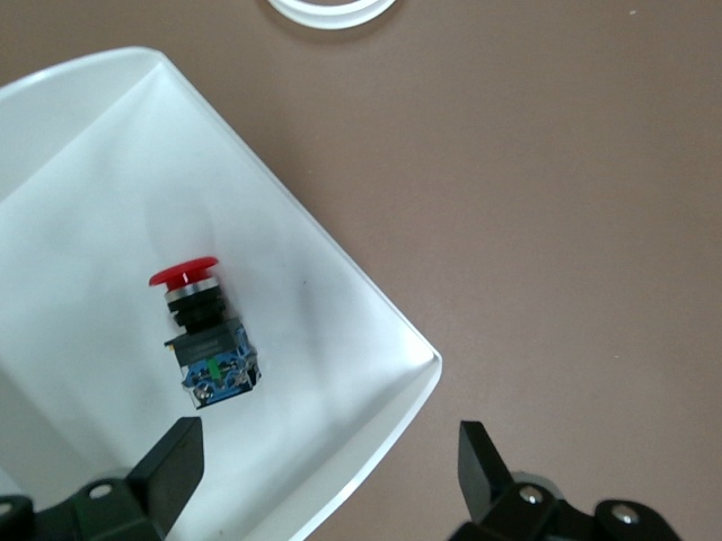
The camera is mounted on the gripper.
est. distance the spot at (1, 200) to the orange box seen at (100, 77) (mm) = not in this picture
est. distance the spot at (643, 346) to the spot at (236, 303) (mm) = 371
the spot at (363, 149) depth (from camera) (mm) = 407
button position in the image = (201, 328)
